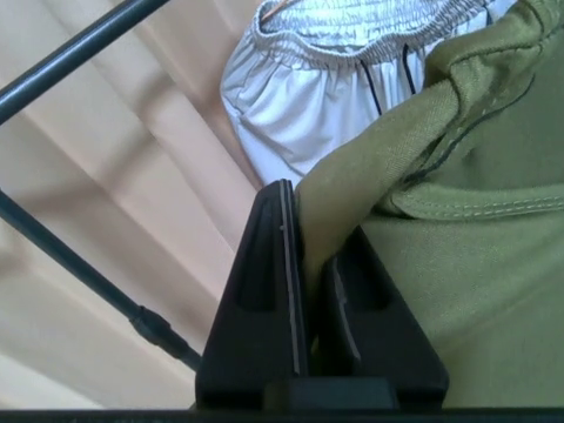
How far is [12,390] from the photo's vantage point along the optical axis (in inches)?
23.73

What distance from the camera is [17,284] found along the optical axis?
0.575 metres

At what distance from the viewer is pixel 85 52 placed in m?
0.343

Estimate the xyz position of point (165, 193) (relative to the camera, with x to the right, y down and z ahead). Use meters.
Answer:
(-0.198, -0.031, 0.643)

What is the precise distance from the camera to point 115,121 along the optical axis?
0.558 meters

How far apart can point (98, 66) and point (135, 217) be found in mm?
268

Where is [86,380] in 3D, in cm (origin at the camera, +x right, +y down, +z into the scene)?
(-33.8, 29.1, 65.1)

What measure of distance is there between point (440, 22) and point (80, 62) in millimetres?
361

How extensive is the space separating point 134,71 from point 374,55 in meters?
0.296

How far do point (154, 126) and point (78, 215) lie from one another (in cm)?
18.3

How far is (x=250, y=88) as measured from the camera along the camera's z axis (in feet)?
1.811

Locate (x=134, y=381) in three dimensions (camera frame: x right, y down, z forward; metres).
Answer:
(-0.286, 0.328, 0.734)

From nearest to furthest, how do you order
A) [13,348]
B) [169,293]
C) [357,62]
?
[357,62] → [13,348] → [169,293]

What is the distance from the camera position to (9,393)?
0.608 m

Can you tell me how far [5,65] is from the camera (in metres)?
0.480

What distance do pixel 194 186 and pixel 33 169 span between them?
0.226 m

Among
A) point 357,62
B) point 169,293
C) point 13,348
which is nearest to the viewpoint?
point 357,62

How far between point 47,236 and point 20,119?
22.6cm

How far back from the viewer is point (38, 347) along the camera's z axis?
0.590 m

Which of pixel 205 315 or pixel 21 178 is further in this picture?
pixel 205 315

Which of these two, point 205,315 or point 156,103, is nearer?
point 156,103

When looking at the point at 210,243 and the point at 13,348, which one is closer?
the point at 13,348

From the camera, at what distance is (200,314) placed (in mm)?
774
